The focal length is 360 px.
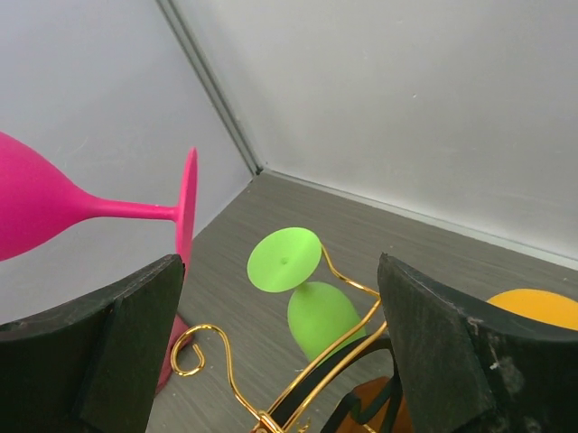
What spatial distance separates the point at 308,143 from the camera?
0.74 meters

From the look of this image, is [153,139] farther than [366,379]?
Yes

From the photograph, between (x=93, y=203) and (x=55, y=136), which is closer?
(x=93, y=203)

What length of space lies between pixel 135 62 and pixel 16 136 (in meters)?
0.25

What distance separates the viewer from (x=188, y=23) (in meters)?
0.72

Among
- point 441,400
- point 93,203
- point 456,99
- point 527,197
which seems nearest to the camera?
point 441,400

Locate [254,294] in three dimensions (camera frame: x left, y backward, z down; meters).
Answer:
(0.055, -0.658, 0.137)

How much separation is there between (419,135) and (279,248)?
32.1 centimetres

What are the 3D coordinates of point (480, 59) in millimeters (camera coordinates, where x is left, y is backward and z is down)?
(-224, -399, -184)

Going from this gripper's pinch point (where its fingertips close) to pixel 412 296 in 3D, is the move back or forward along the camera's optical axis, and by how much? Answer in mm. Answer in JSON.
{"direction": "back", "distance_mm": 39}

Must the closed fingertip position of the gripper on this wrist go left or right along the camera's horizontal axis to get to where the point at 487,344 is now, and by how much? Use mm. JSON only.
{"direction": "right", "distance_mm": 43}

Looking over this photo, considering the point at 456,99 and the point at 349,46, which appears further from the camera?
the point at 349,46

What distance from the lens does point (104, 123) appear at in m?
0.69

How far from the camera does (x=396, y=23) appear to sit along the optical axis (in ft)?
1.43

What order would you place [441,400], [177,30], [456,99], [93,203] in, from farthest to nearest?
[177,30] > [456,99] > [93,203] > [441,400]

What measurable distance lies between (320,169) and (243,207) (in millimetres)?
206

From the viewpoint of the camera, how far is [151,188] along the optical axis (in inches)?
31.36

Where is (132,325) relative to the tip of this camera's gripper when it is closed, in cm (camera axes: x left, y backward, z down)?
(4.1, 4.9, 1.2)

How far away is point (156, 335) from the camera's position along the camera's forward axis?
0.394 ft

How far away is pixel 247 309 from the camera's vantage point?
25.14 inches

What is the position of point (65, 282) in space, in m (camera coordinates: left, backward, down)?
(0.456, -0.733, 0.130)

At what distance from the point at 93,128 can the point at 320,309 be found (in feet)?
1.89

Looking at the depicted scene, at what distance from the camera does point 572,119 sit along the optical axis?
1.251 ft

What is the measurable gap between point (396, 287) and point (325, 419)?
41.9 cm

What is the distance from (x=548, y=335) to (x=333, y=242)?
60.9 centimetres

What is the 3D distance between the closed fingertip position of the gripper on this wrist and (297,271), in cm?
17.3

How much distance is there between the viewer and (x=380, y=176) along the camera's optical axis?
0.66m
